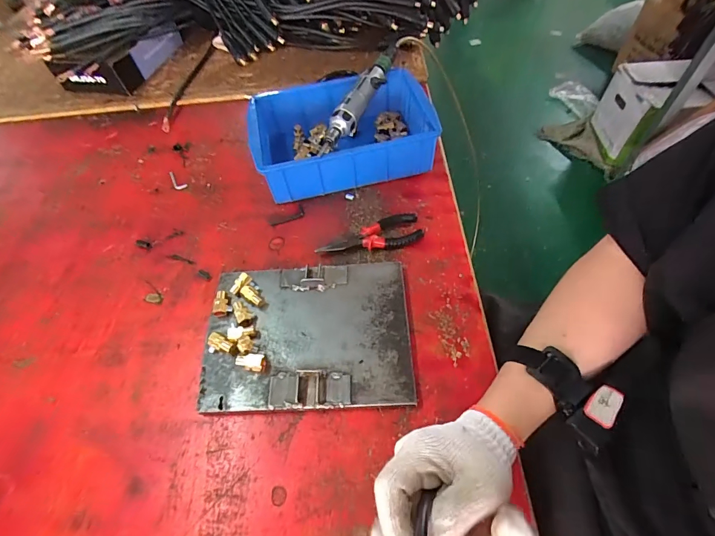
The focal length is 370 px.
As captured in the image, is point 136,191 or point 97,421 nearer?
point 97,421

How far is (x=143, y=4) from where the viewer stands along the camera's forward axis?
2.764 feet

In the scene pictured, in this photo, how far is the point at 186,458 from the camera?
41.6 cm

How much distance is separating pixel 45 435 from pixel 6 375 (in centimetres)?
11.6

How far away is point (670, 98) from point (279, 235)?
58.48 inches

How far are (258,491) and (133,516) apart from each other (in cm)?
13.2

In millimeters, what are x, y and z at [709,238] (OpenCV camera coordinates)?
(234, -20, 247)

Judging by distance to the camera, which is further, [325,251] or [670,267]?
[325,251]

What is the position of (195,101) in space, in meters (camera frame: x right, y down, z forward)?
(-0.348, -0.358, 0.802)

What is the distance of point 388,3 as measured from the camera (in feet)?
2.748

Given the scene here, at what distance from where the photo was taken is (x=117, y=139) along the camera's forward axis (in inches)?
29.43

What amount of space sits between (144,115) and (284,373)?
0.676m

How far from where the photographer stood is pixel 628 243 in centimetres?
34.4

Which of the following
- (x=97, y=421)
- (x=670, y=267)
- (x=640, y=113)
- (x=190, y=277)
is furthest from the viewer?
(x=640, y=113)

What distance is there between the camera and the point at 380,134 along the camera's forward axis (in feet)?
2.212

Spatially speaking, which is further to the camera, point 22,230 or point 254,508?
point 22,230

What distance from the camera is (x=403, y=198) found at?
608mm

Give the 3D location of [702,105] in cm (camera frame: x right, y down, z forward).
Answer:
(115.9, -54.5, 125.3)

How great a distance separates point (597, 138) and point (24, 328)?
1974 millimetres

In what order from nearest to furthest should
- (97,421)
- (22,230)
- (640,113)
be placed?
(97,421)
(22,230)
(640,113)

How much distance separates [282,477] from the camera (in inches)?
15.68

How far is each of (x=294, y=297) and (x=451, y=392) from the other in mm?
230

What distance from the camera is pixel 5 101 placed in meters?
0.887
